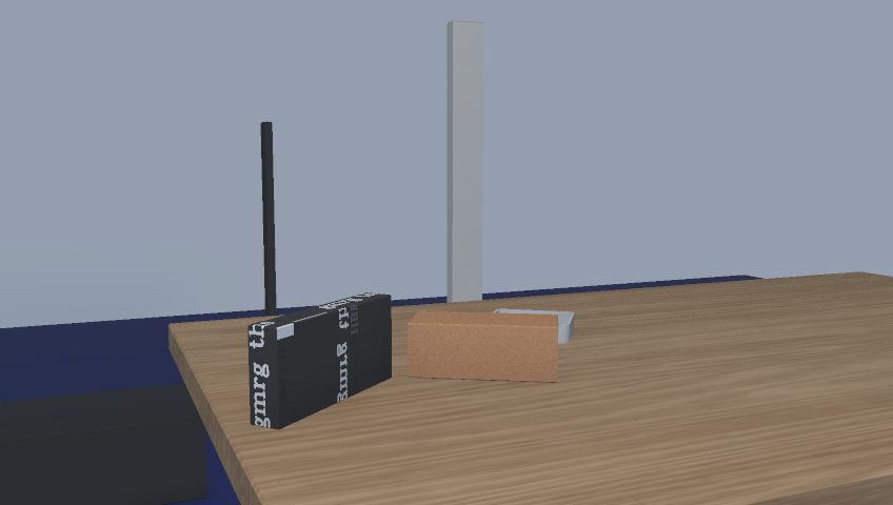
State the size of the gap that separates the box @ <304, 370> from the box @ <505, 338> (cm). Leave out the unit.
1.3

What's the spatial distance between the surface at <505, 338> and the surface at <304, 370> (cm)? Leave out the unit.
17.2

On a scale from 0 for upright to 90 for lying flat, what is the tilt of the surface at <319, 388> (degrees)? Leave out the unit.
0

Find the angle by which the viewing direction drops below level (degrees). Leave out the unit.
7

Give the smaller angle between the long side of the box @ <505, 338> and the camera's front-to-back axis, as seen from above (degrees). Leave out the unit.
83

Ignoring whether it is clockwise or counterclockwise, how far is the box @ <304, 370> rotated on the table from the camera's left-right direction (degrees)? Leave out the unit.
63

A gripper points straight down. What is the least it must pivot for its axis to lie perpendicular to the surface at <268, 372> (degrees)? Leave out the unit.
90

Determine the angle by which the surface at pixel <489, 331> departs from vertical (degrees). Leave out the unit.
1

